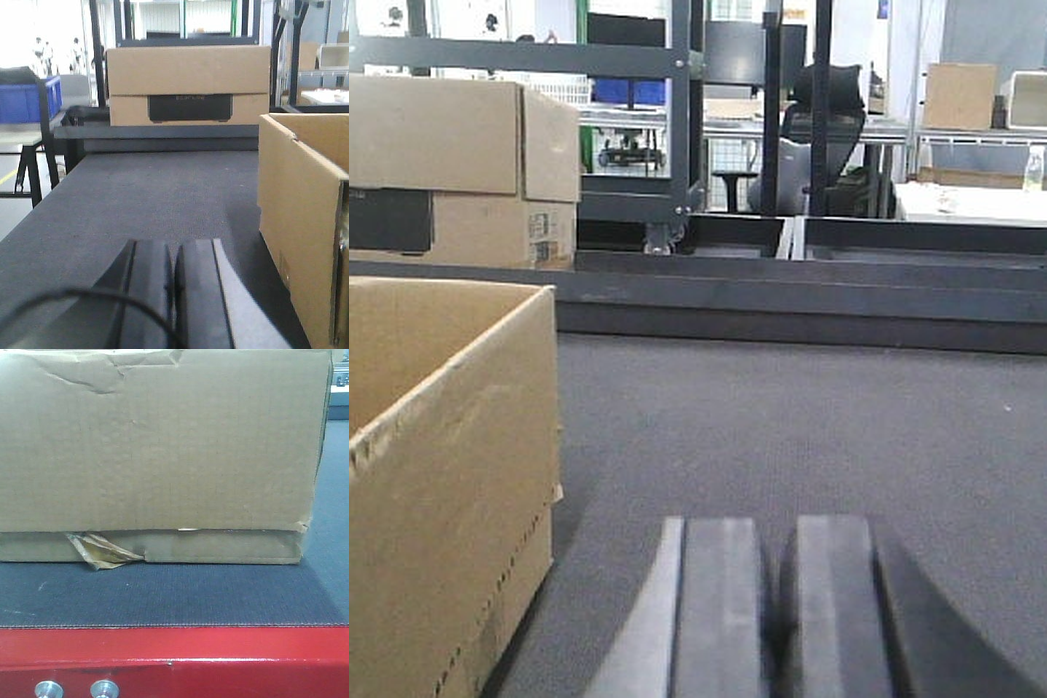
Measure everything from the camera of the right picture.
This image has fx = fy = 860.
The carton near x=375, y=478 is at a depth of 323 millimeters.
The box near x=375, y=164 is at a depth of 1081 millimeters.
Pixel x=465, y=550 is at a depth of 420 millimeters.
